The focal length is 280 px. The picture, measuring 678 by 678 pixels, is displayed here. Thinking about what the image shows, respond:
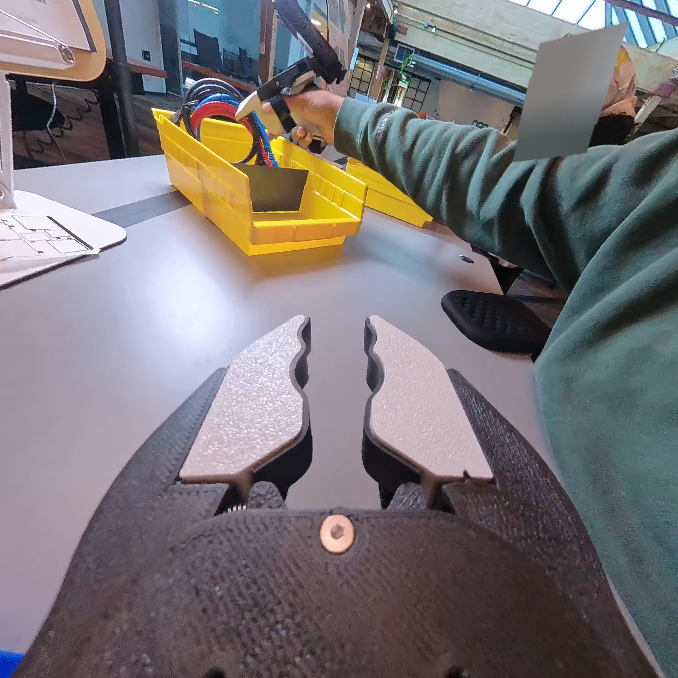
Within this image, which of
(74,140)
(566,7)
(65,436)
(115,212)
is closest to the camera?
(65,436)

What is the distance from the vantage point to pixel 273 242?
38.0 cm

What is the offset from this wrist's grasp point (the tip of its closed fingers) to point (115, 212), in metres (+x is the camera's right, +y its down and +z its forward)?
(-0.299, -0.160, 0.237)

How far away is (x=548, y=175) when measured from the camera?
354 mm

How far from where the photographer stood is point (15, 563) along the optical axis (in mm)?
131

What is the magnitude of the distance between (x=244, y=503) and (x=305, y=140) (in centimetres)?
58.9

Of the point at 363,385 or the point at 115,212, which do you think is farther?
the point at 115,212

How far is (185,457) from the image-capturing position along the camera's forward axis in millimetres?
66

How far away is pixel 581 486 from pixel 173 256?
1.571ft

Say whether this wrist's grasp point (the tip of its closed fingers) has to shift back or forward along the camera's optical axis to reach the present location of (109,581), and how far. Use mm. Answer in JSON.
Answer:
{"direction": "back", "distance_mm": 97}

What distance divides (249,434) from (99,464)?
0.531 feet

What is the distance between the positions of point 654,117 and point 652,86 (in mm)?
526

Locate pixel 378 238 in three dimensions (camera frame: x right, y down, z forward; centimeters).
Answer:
(8.1, -20.9, 58.9)

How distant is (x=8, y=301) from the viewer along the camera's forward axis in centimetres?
23.4

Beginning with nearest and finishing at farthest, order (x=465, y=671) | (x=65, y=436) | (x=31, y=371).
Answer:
(x=465, y=671) → (x=65, y=436) → (x=31, y=371)

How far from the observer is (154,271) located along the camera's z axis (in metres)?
0.314

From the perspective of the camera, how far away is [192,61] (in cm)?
460.1

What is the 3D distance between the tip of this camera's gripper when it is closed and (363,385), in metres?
0.142

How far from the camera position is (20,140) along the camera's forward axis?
5.404 ft

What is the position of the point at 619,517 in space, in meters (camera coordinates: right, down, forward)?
(0.219, 0.139, 0.222)

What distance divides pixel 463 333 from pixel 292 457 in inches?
14.75

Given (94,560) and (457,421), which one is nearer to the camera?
(94,560)

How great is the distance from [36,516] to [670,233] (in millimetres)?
508

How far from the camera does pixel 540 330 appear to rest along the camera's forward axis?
43.0 cm

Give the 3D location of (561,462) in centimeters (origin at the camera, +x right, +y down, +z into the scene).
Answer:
(20.8, 11.5, 26.6)

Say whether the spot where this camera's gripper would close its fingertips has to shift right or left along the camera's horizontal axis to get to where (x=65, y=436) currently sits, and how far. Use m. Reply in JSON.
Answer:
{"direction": "left", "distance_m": 0.167}

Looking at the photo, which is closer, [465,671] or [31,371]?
[465,671]
